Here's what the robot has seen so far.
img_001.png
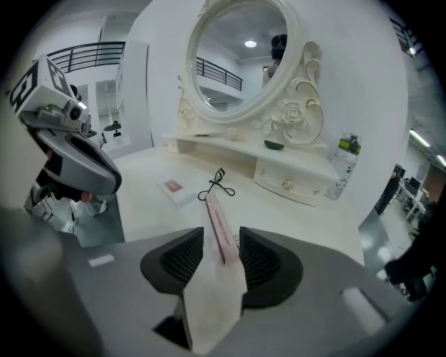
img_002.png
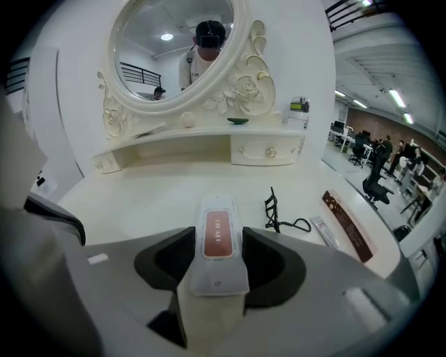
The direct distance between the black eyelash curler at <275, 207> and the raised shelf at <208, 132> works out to 18.2 centimetres.
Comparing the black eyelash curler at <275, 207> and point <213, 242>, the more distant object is the black eyelash curler at <275, 207>.
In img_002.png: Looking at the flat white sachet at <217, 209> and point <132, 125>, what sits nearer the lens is the flat white sachet at <217, 209>.
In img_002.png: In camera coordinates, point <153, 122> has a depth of 29.8 centimetres.
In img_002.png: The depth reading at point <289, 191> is 16.7 centimetres.
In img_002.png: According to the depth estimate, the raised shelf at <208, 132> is 20.8 centimetres from the camera.
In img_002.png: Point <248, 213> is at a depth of 14.0 centimetres.
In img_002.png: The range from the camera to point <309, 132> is 31.9 centimetres.
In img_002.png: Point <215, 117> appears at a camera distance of 29.1 centimetres.
